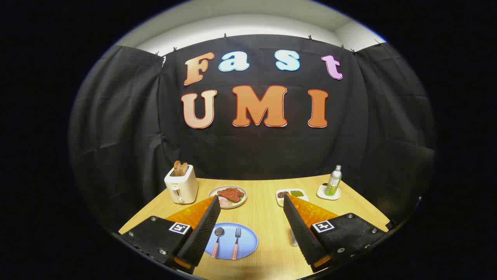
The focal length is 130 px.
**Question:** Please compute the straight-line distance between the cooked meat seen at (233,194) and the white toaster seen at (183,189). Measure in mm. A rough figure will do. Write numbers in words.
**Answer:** Two hundred forty-two millimetres.

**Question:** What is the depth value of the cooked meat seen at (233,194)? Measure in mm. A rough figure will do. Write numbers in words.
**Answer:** Five hundred eighty millimetres.

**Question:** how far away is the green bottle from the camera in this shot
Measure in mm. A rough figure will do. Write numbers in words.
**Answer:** Four hundred seventy-seven millimetres.

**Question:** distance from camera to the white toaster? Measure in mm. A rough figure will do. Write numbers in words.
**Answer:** Four hundred sixty-seven millimetres.

